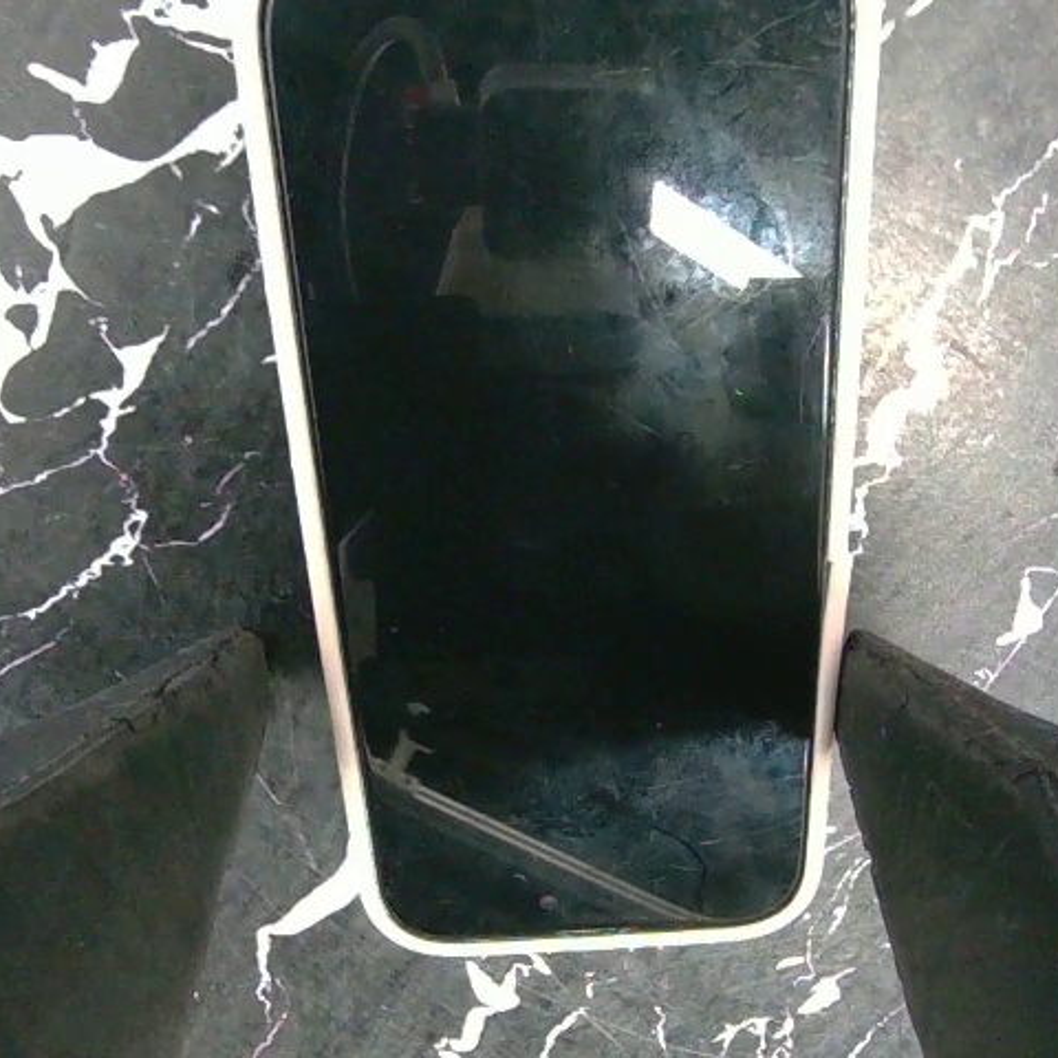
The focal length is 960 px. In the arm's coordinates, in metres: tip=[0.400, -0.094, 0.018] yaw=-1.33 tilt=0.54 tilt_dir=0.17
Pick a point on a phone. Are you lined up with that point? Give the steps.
Phone: pixel (560, 186)
Going straight down, the gripper lands at: (545, 651)
Error right in the picture: about 0.001 m
Error up in the picture: about 0.069 m
Picture right, in the arm's axes = (cos(yaw), sin(yaw)) = (cos(-1.33), sin(-1.33)) = (0.238, -0.971)
Picture up, in the arm's axes = (-sin(yaw), cos(yaw)) = (0.971, 0.238)
Move = error right * picture right + error up * picture up = 0.001 * (0.238, -0.971) + 0.069 * (0.971, 0.238) = (0.067, 0.015) m
New position = tip + move = (0.400, -0.094) + (0.067, 0.015) = (0.467, -0.079) m
Distance to move = sqrt(0.067^2 + 0.015^2) = 0.069 m
Lined up (within 0.02 m)? 0.069 >= 0.02, so no
